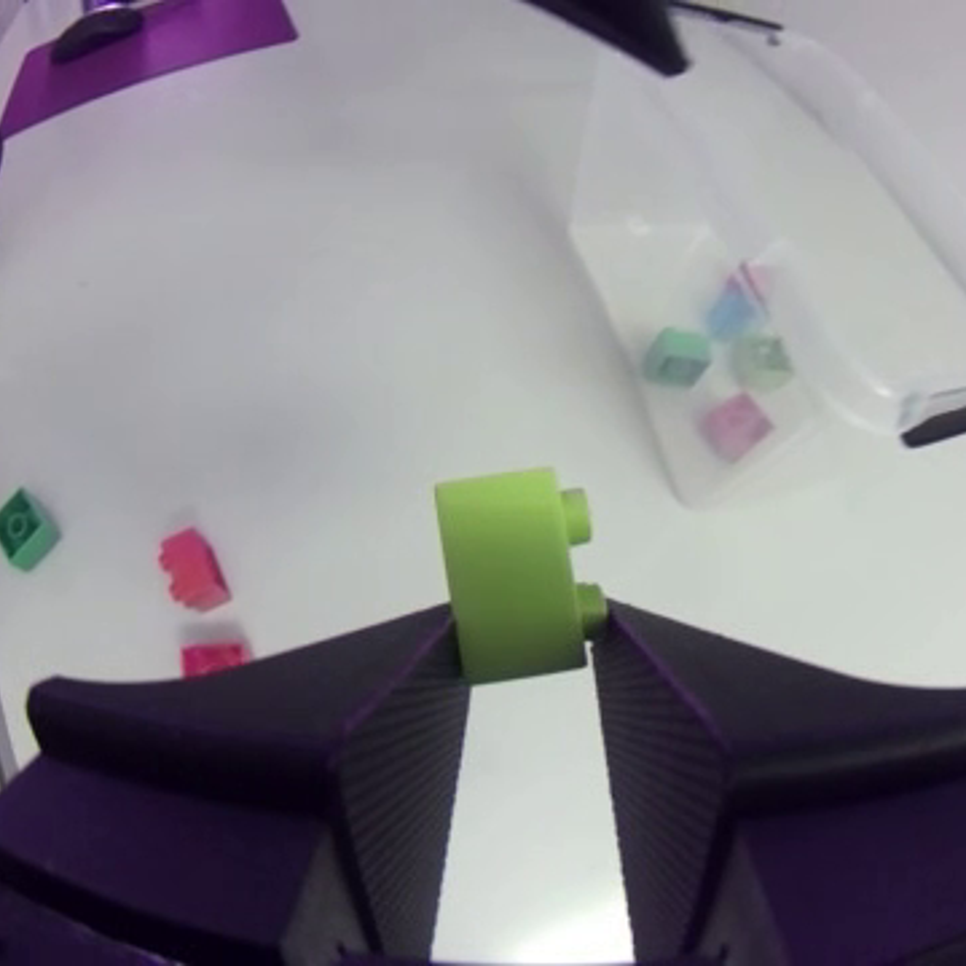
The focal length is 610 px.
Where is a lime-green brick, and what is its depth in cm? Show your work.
Pixel: (511, 570)
Edges: (506, 474), (539, 675)
Span in pixels = √((539 − 506)² + (675 − 474)²) = 204 px
True span ≈ 3.3 cm
Depth = focal length × true span / span in pixels = 610 × 3.3 / 204 = 9.9 cm
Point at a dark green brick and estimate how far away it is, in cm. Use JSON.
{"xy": [28, 527], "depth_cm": 23.9}
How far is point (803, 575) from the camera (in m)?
0.342
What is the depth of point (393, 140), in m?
0.438
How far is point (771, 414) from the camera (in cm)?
24.1
